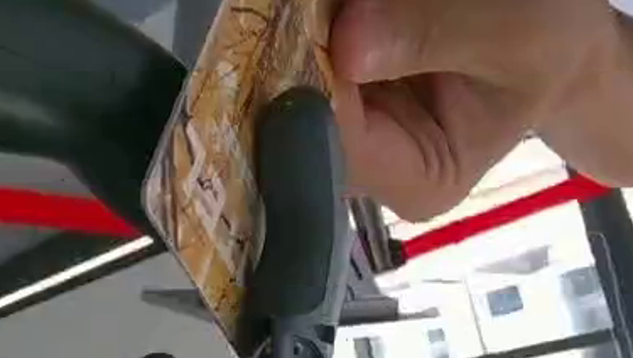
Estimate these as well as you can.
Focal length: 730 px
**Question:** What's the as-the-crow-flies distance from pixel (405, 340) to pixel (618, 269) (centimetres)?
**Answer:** My estimate is 111.8 cm.

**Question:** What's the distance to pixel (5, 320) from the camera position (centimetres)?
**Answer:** That's 380.9 cm.

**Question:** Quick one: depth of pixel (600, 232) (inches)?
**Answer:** Somewhere near 121.2 in.

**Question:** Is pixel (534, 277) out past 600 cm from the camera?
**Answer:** no

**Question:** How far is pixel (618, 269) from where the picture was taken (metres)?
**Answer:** 3.014 m, roughly.

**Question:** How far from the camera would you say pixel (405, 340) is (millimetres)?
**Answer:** It's about 3690 mm away.

